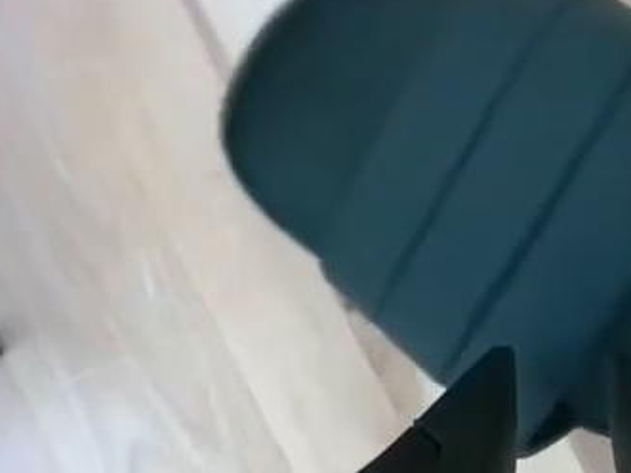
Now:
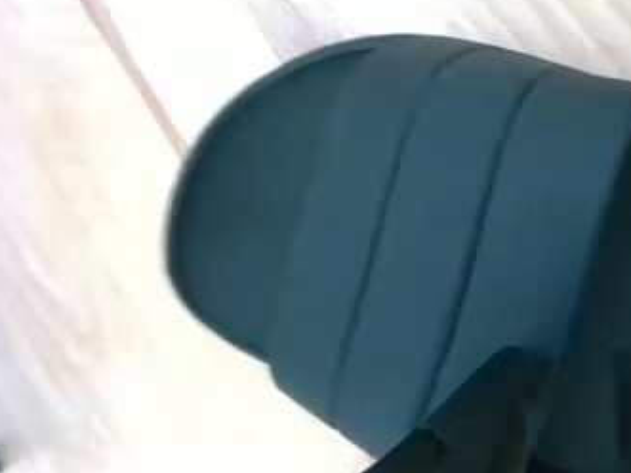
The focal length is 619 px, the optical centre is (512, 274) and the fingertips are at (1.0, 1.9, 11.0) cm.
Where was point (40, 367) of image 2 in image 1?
[51, 257]
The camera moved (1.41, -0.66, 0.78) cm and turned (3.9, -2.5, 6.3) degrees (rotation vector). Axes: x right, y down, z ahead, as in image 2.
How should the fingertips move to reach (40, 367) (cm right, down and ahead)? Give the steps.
In image 1: (51, 257)
Lens distortion: small
Without the rotation = (51, 257) rotated by (-3.9, 2.5, -6.3) degrees = (93, 347)
Disparity in x = 93 - 40 = 53 px
Pixels from centre = 93 - 512 = -419 px
Depth = (focal length × move right - pixels from centre × move ahead) / disparity = (619 × 1.41 - (-419) × 0.78) / 53 = (872.79 - (-326.82)) / 53 = 1199.61 / 53 = 22.6 cm
Right of the camera ≈ -17.4 cm
Down from the camera ≈ 3.4 cm
From the fingertips = (right, down, depth) - fingertips = (-17.4, 3.4, 22.6) - (1.0, 1.9, 11.0) = (-18.4, 1.5, 11.6) cm
Between the fingers? no
